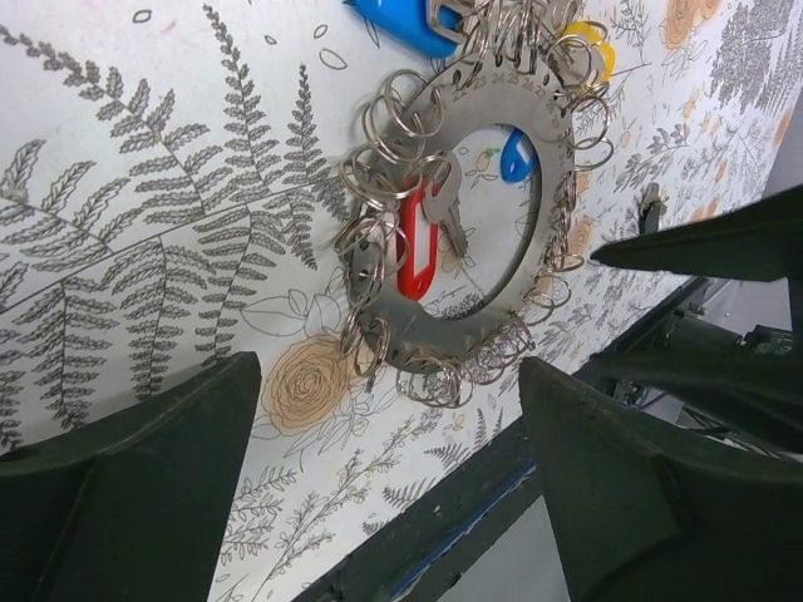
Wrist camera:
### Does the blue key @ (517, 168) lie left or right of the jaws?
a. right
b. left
a

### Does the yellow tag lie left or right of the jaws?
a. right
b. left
a

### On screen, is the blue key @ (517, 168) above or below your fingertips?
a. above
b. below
a

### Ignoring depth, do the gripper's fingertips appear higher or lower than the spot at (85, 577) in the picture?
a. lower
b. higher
b

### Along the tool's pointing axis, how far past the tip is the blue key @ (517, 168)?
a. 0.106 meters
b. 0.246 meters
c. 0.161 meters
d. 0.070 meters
a

